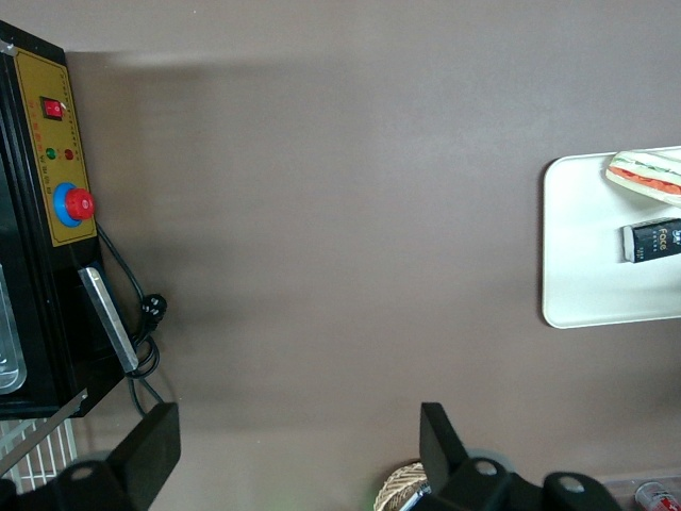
[request] is the surface at (47, 278) nearer to camera compared to the surface at (364, 231)
[reply] yes
[request] Tell me if the surface at (77, 396) is beyond 1100 millimetres from the camera.
[reply] no
[request] Quick one: the surface at (72, 242) nearer the lens than the surface at (537, 434)?
[reply] yes
[request] Depth to the surface at (544, 105), please. A rough figure will do.
[reply] 570 millimetres
